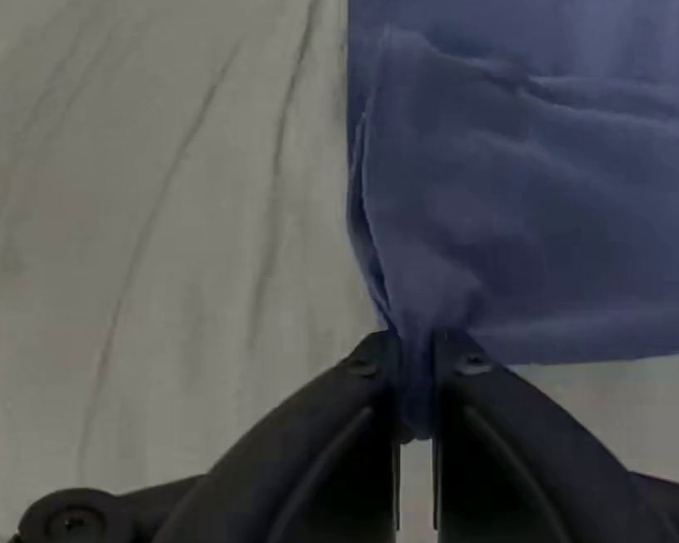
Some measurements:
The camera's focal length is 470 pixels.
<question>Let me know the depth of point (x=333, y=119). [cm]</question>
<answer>It's roughly 18.1 centimeters from the lens.</answer>
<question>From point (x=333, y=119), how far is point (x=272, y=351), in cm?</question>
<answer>Close to 9.1 centimeters.</answer>
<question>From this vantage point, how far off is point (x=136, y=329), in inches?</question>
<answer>Point (x=136, y=329) sits about 6.7 inches away.</answer>
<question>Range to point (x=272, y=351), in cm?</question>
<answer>It's roughly 16.5 centimeters from the lens.</answer>
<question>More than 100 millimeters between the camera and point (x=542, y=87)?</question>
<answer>yes</answer>
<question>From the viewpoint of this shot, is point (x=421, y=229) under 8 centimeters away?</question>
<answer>no</answer>
